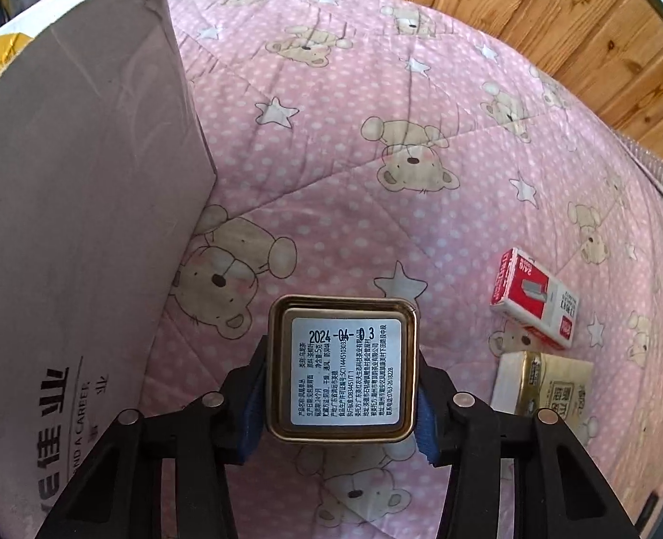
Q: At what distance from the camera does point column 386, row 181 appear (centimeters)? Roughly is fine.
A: 16 cm.
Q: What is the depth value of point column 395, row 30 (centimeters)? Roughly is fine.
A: 21 cm.
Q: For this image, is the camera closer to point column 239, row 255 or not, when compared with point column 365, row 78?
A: Yes.
